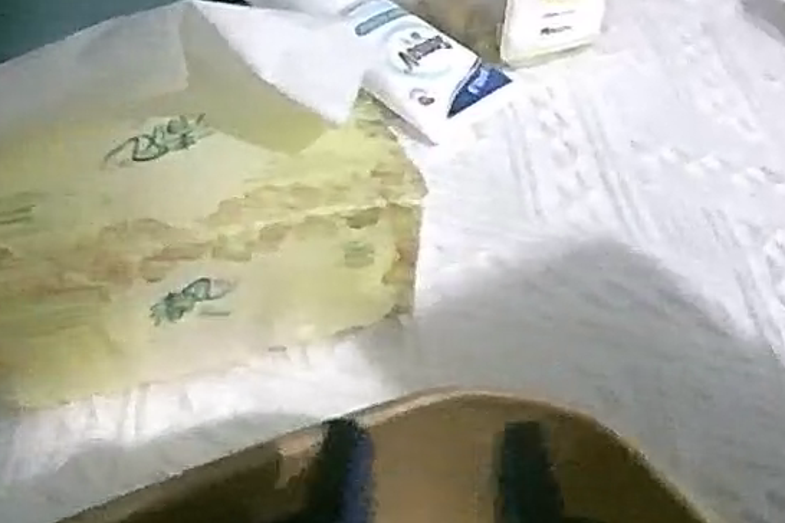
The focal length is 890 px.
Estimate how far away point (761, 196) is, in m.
0.30
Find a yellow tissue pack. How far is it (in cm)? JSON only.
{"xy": [95, 249], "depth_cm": 18.8}
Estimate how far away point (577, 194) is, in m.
0.29
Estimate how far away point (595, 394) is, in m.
0.23
